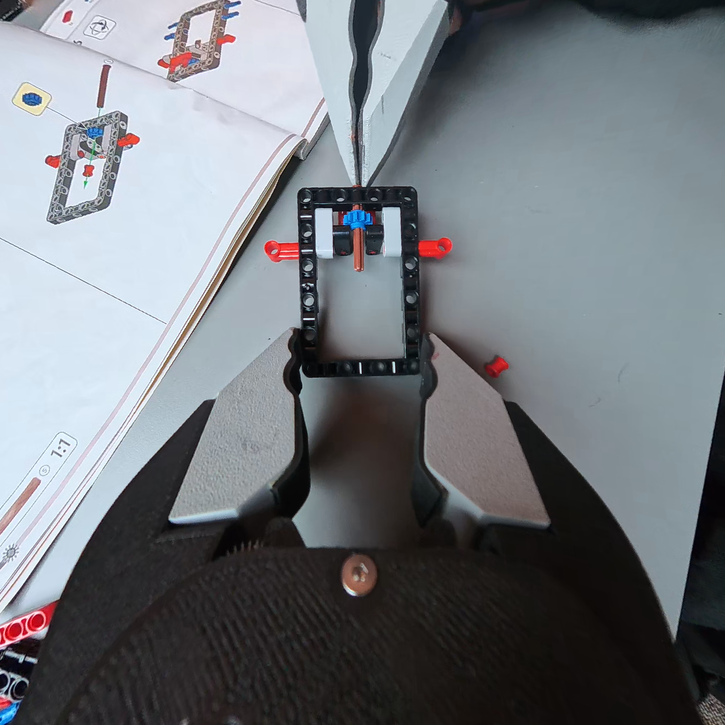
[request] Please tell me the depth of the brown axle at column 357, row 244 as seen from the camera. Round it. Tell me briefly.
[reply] Estimated at 14 centimeters.
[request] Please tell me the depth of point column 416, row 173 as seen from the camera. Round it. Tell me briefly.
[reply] Estimated at 18 centimeters.
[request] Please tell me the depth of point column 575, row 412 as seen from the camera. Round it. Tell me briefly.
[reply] Estimated at 15 centimeters.
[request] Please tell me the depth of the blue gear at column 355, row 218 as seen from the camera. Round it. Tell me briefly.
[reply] Estimated at 14 centimeters.
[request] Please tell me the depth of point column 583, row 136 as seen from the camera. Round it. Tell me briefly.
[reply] Estimated at 18 centimeters.
